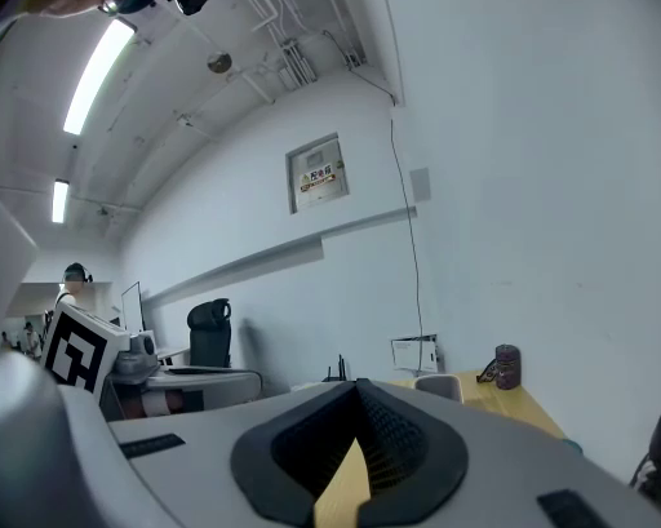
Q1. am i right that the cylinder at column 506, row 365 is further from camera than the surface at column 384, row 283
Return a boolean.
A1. False

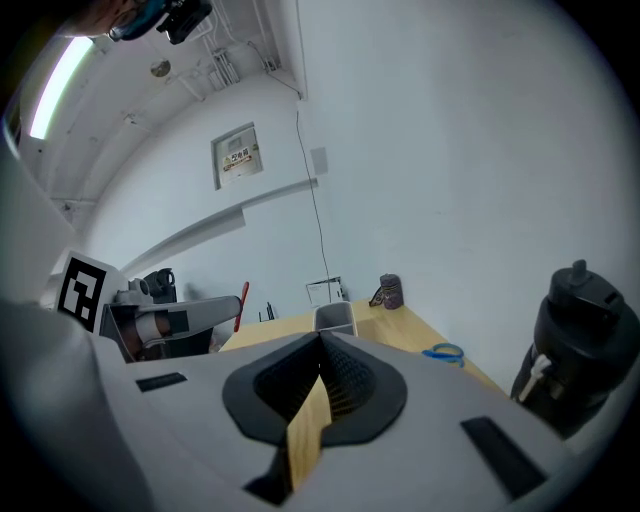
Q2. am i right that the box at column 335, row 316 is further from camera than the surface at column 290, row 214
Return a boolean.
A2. False

